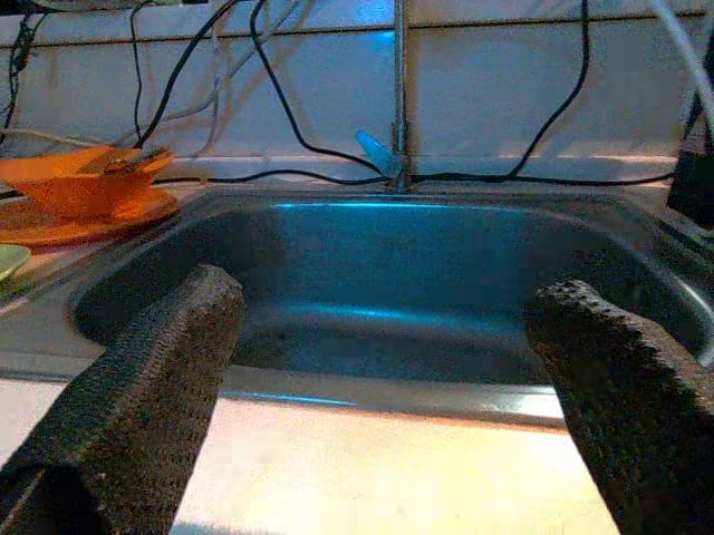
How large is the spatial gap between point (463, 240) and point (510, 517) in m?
0.408

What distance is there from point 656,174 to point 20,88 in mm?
901

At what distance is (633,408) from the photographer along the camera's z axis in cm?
6.9

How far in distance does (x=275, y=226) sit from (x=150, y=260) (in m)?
0.170

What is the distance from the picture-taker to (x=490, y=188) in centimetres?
57.1

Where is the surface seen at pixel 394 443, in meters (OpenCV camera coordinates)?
(0.016, 0.074, 0.182)

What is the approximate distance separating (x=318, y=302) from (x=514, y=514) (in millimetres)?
460

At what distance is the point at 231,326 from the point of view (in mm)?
93

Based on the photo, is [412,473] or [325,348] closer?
[412,473]

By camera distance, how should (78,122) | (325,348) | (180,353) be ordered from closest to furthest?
(180,353) → (325,348) → (78,122)

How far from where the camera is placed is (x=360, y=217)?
1.828ft

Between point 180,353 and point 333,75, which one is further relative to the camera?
point 333,75

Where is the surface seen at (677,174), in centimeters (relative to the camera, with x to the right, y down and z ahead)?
(32.8, -8.8, 44.9)

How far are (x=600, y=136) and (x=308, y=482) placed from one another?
570 millimetres

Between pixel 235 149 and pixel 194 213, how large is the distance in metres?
0.160

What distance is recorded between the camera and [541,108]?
56.2 cm

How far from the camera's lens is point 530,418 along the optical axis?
7.47 inches

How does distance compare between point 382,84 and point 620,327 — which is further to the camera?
point 382,84

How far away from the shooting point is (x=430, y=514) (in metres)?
0.152

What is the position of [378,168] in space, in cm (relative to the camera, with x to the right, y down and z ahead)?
(3.0, -11.8, 56.9)

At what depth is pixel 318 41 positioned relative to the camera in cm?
56.8

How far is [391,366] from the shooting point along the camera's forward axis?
51.6cm

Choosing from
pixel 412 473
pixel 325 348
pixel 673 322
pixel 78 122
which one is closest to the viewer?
pixel 412 473
